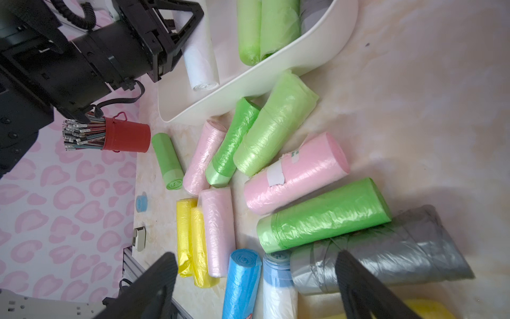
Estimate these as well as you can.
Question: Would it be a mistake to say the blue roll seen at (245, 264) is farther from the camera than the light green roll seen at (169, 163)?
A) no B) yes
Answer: B

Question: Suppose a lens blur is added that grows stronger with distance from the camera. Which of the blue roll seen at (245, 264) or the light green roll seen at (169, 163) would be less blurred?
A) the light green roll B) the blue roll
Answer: B

